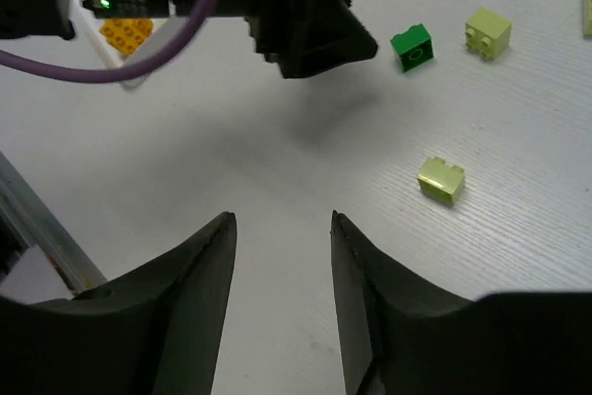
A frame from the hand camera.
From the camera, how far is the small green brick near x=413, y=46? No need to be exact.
36 cm
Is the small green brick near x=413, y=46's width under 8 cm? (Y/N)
Y
